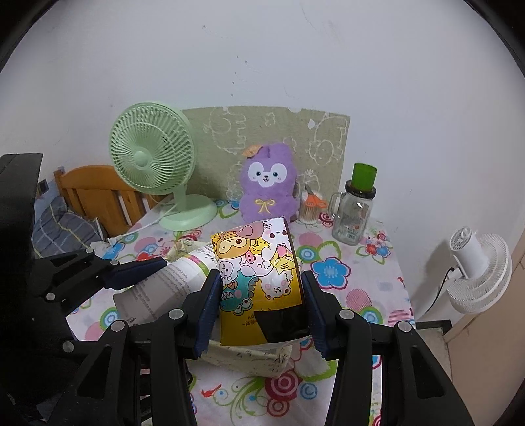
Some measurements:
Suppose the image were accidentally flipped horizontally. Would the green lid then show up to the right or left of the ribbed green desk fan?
Left.
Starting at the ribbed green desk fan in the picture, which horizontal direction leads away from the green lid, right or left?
Left.
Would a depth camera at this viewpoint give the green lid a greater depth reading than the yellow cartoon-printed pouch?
Yes.
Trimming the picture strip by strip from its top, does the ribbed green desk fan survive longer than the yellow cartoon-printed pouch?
No.
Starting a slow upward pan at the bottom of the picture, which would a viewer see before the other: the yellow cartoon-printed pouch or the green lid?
The yellow cartoon-printed pouch.
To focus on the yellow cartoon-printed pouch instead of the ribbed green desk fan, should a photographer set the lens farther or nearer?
Nearer.
